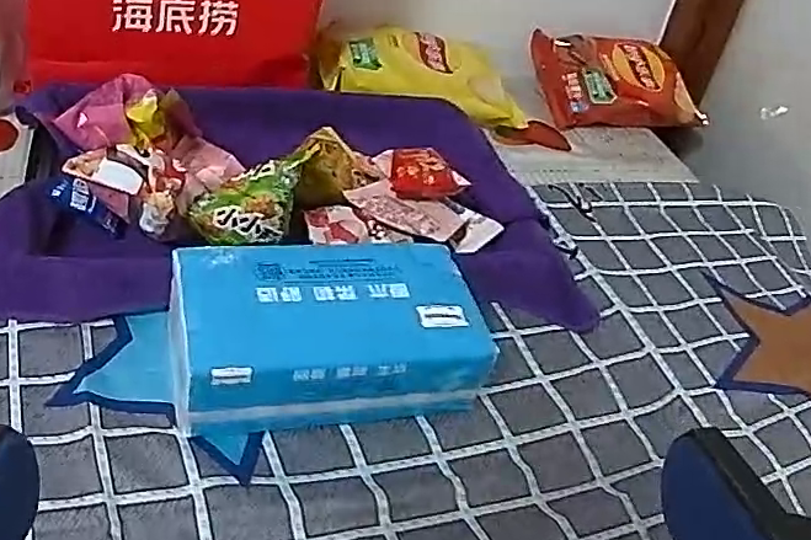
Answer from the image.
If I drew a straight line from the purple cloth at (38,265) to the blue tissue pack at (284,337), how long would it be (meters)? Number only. 0.145
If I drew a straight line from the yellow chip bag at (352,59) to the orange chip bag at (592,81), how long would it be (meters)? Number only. 0.262
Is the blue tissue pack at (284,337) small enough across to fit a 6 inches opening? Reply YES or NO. YES
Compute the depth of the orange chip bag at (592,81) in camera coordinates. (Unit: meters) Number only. 0.735
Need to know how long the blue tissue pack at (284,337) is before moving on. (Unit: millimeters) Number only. 161
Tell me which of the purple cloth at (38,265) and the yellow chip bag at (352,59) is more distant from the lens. yellow chip bag
